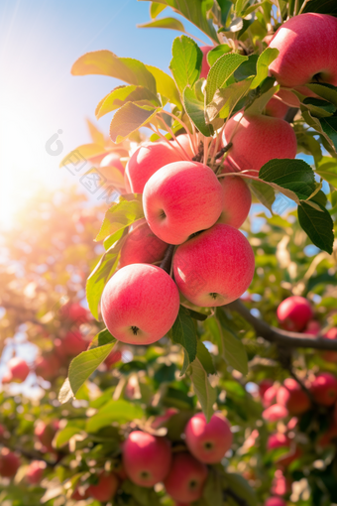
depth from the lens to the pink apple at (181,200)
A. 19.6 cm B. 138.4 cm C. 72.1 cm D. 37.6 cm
D.
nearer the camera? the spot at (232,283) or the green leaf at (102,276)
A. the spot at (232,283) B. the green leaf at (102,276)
A.
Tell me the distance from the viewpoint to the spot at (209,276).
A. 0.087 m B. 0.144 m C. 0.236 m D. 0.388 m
D.
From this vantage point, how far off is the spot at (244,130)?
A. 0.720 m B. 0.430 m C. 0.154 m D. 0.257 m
B.
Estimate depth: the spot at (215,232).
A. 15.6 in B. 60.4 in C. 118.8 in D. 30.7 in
A.
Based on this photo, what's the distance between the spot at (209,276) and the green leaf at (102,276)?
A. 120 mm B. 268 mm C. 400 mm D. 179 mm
A.
